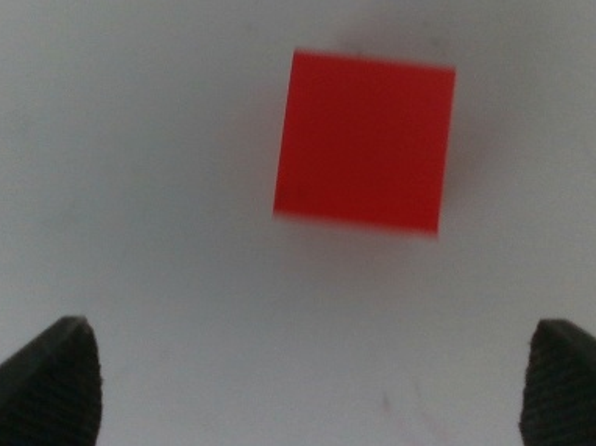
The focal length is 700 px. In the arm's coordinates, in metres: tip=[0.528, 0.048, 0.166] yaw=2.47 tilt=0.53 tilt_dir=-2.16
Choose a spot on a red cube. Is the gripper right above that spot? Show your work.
Red cube: pixel (370, 106)
Where the gripper would land: (309, 340)
Offset right in the image: about 0.019 m
Offset up in the image: about 0.070 m
Image right, in the arm's axes = (cos(yaw), sin(yaw)) = (cos(2.47), sin(2.47)) = (-0.783, 0.622)
Image up, in the arm's axes = (-sin(yaw), cos(yaw)) = (-0.622, -0.783)
Move = offset right * image right + offset up * image up = 0.019 * (-0.783, 0.622) + 0.070 * (-0.622, -0.783) = (-0.058, -0.043) m
Target = tip + move = (0.528, 0.048) + (-0.058, -0.043) = (0.470, 0.005) m
Distance to move = sqrt((-0.058)^2 + (-0.043)^2) = 0.072 m
Lined up (within 0.02 m)? 0.072 >= 0.02, so no
